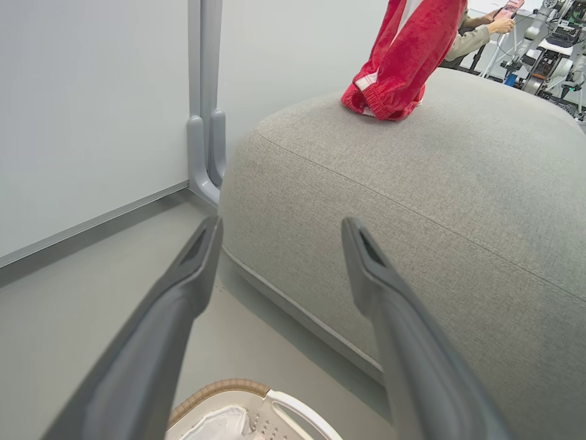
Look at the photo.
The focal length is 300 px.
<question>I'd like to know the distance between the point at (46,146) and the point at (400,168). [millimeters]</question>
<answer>557 millimeters.</answer>
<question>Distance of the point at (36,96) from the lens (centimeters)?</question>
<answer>42.2 centimeters.</answer>
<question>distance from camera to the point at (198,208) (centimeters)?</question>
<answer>82.0 centimeters.</answer>
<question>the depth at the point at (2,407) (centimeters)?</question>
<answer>36.6 centimeters.</answer>
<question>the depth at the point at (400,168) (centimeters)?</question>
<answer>38.5 centimeters.</answer>
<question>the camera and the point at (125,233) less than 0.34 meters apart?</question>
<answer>No.</answer>
